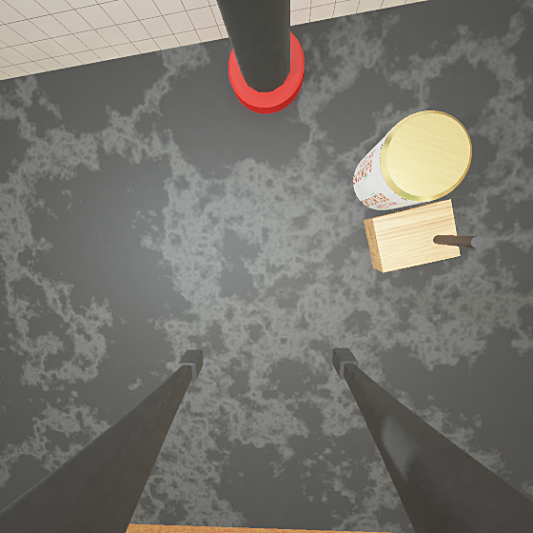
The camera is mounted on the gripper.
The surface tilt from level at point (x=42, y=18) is 90 deg.
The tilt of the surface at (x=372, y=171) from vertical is 0 deg.
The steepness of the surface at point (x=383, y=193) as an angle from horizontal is 90 deg.
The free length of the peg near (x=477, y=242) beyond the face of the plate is 64 mm.
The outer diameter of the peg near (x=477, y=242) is 11 mm.
